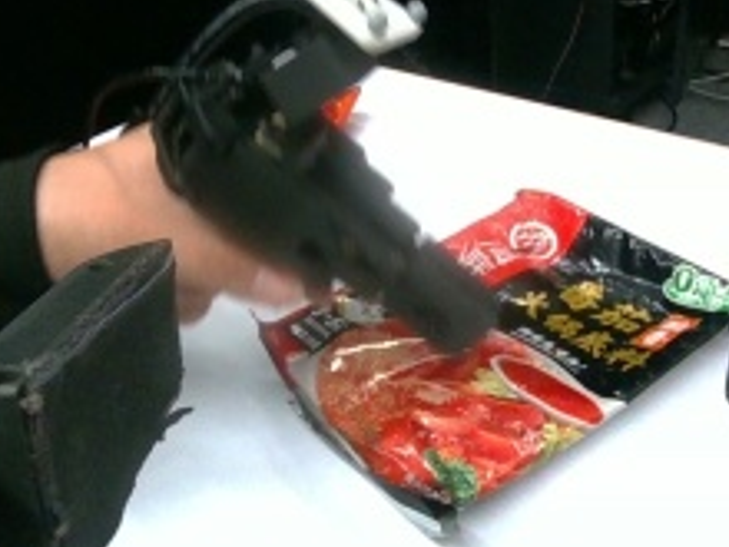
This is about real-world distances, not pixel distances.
A straight line from point (24,455) to point (492,462) would be 0.24 meters long.
The distance separating point (677,197) and point (594,67) is roughly 1.31 meters.
The distance from the camera to point (637,24) is 1.74 meters.
The estimated depth of point (664,313) from the camera is 0.34 meters.
